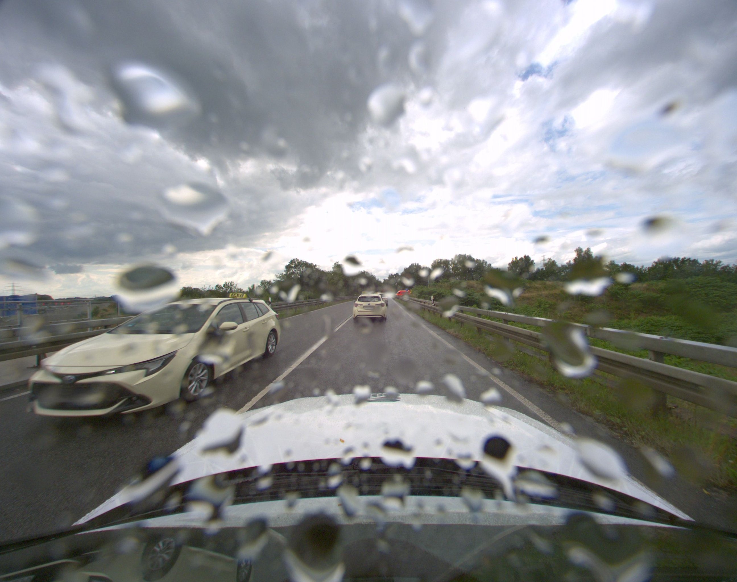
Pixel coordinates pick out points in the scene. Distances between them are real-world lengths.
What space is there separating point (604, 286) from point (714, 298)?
61.4 ft

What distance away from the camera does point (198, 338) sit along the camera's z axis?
449cm

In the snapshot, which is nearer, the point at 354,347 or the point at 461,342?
the point at 354,347

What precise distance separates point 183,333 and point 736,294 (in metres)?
92.7

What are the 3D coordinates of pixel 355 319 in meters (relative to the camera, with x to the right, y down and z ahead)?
(-0.92, 1.53, 13.99)

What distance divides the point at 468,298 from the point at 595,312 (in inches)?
1436

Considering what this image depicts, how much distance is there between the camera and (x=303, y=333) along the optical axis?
1038 cm

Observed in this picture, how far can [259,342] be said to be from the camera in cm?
603

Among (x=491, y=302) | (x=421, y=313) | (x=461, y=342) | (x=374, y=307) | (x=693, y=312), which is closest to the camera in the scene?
(x=461, y=342)

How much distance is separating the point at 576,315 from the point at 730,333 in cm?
2004

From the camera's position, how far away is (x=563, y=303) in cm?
6155

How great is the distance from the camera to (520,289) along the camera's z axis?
231 feet

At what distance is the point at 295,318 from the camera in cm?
1630

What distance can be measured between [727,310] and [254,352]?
293ft

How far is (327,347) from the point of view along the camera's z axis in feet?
25.1

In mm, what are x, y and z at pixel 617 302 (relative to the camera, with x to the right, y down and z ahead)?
(55500, 2952, 62705)

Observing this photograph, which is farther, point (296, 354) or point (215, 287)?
point (215, 287)

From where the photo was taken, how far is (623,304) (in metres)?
61.8

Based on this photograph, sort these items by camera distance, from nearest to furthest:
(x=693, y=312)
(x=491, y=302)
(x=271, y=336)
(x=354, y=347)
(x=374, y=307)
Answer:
1. (x=271, y=336)
2. (x=354, y=347)
3. (x=374, y=307)
4. (x=491, y=302)
5. (x=693, y=312)

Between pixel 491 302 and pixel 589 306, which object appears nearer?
pixel 491 302

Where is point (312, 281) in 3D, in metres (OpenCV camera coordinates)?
(-17.33, -2.21, 78.51)

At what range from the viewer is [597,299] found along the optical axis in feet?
211

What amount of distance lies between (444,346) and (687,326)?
219 feet
